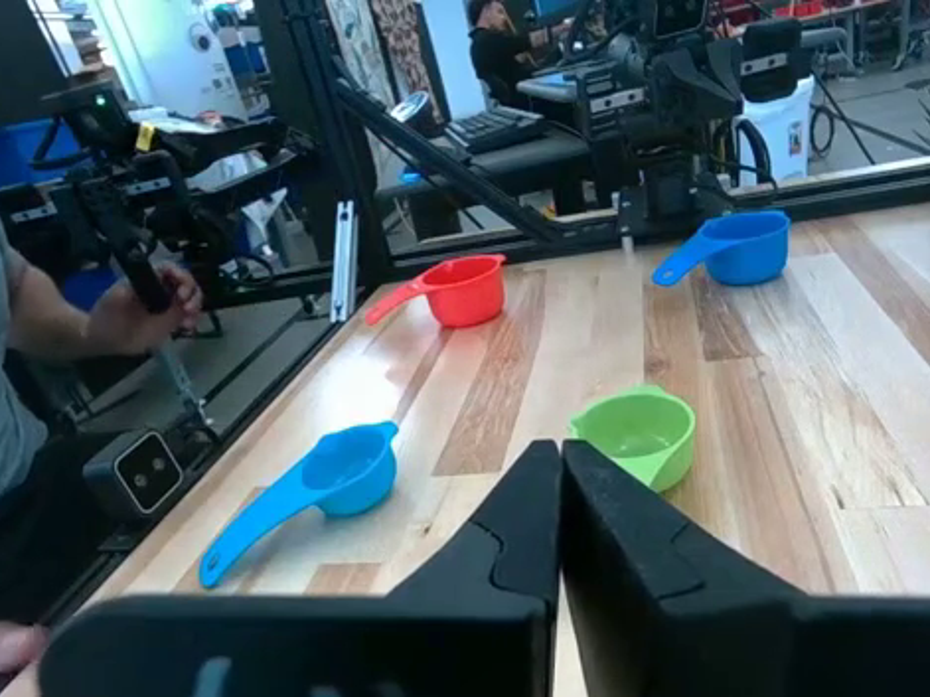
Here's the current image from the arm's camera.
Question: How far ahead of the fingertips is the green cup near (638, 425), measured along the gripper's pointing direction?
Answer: 24.8 cm.

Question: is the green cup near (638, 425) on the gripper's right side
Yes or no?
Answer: Yes.

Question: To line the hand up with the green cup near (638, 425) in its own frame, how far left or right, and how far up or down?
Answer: Right 7.1 cm and down 11.4 cm.

